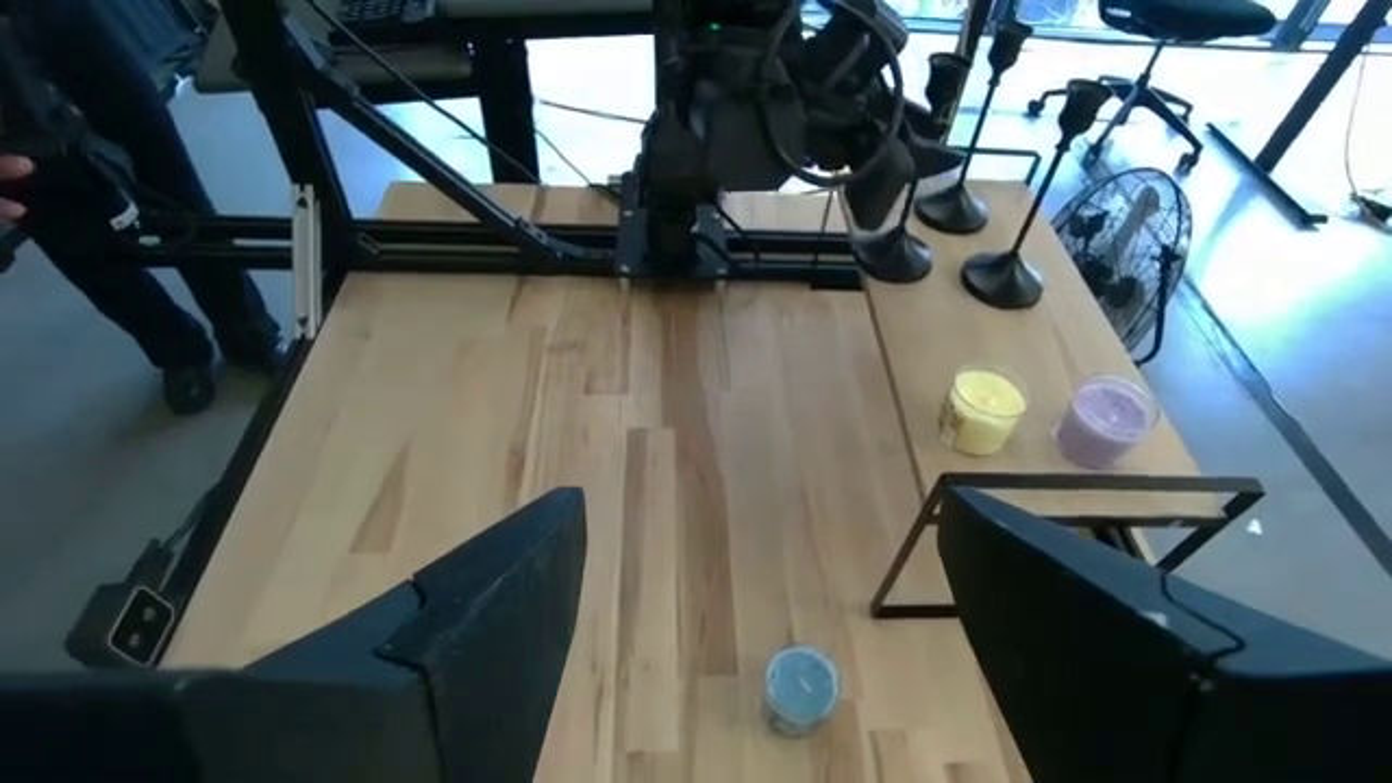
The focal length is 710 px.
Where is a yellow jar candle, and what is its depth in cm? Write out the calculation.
Pixel: (984, 405)
Edges: (961, 451), (1002, 370)
Apparent span = √((1002 - 961)² + (451 - 370)²) = 91 px
Actual span ≈ 6.4 cm
Depth = focal length · actual span / apparent span = 710 · 6.4 / 91 = 49.9 cm
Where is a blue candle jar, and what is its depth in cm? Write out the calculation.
Pixel: (799, 675)
Edges: (766, 691), (838, 691)
Apparent span = 838 - 766 = 72 px
Actual span ≈ 4.8 cm
Depth = focal length · actual span / apparent span = 710 · 4.8 / 72 = 47.3 cm
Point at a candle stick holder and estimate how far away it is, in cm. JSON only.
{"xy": [1003, 283], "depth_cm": 58.3}
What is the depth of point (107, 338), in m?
1.82
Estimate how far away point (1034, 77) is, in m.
3.25
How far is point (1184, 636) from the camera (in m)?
0.06
